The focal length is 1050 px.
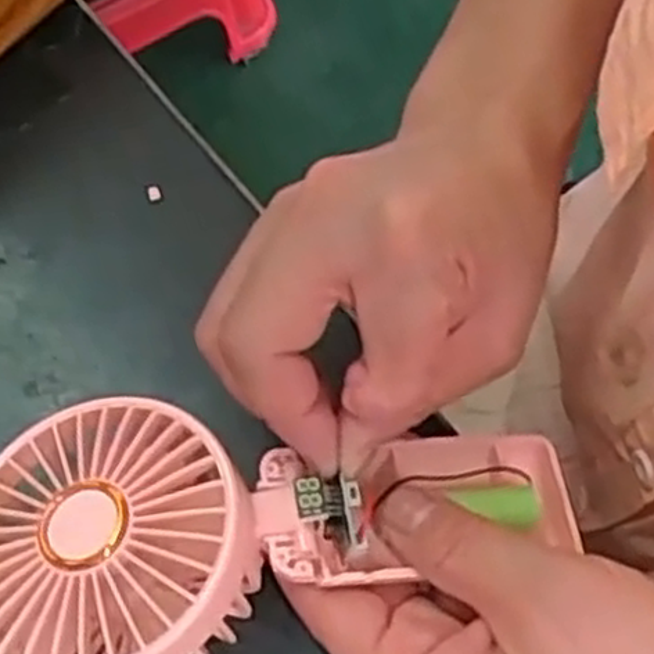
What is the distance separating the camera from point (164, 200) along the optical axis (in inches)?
15.79

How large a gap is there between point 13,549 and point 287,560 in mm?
78

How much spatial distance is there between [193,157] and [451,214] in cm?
16.7

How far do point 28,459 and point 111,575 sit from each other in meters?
0.055

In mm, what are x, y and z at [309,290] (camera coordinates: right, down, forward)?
(-5, -10, 279)

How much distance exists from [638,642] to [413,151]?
0.470 feet

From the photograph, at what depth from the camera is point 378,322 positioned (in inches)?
10.78

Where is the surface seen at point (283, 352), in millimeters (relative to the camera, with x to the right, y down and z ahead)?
(-12, 7, 280)

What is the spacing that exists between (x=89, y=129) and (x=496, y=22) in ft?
0.549

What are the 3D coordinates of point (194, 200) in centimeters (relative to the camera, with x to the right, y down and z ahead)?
(-5.1, -4.8, 40.3)

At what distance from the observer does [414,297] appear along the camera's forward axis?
0.271 metres

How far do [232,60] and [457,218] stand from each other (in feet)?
3.492

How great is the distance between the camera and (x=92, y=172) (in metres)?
0.408

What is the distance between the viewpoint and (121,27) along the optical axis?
1119mm

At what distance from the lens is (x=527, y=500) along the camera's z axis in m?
0.322

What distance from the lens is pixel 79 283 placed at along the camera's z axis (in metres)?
0.388

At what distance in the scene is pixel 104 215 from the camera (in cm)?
40.1

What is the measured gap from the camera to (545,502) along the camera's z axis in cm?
32.4
